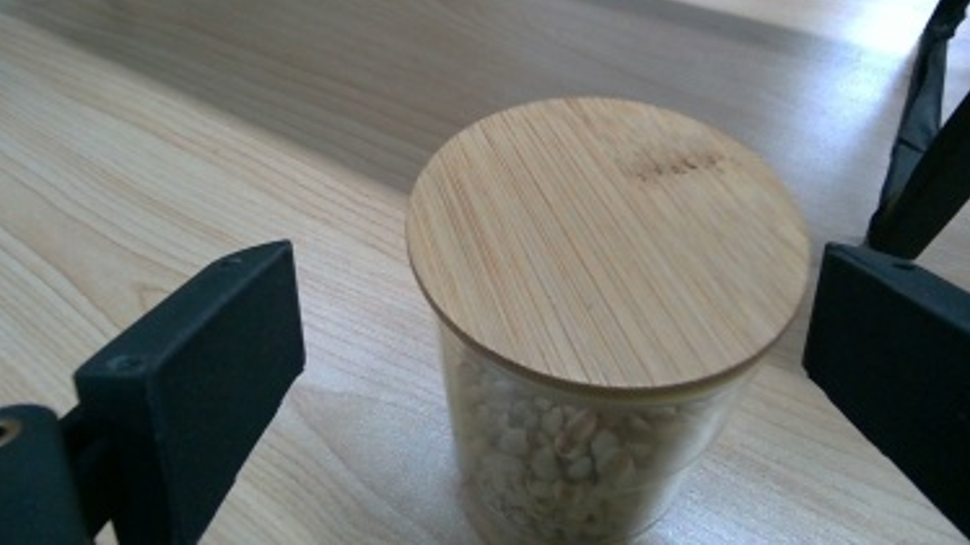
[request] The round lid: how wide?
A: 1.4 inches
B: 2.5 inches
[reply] B
